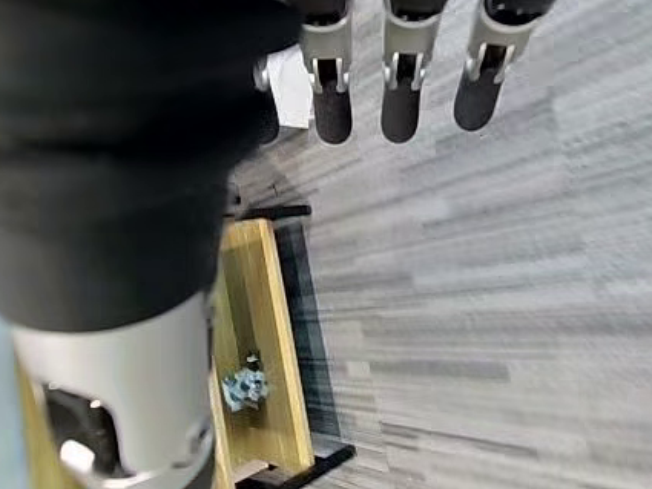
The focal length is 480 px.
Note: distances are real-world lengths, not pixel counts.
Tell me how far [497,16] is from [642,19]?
23.60 inches

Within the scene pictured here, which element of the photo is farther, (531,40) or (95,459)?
(531,40)

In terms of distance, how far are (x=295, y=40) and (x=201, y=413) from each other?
63 millimetres

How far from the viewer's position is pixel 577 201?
652 mm

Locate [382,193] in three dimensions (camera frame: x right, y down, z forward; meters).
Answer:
(0.107, -0.096, 0.900)

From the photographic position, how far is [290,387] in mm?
1013

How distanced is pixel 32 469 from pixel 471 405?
2.569 ft

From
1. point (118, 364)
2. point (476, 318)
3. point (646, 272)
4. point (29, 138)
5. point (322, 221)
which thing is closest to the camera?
point (29, 138)

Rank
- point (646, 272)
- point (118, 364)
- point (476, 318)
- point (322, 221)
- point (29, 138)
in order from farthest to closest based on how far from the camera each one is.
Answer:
point (322, 221) > point (476, 318) > point (646, 272) > point (118, 364) > point (29, 138)

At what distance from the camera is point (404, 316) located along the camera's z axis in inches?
35.25

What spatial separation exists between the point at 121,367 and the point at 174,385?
0.035 ft

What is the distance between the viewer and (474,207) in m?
0.76

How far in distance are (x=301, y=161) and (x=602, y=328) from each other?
2.165 ft

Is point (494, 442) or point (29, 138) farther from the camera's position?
point (494, 442)

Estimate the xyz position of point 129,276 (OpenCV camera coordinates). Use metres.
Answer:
(-0.025, 0.004, 0.060)

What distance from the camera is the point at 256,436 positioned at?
111.6 cm

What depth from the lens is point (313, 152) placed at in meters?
1.03

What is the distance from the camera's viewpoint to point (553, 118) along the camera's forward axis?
0.66 meters

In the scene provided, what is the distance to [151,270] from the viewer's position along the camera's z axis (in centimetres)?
6.1

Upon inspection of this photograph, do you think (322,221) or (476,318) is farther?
(322,221)

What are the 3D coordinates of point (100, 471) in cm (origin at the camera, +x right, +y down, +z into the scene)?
(-3.5, 3.5, 7.5)

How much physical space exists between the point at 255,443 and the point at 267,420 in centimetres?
9.2

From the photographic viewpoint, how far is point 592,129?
0.63 m
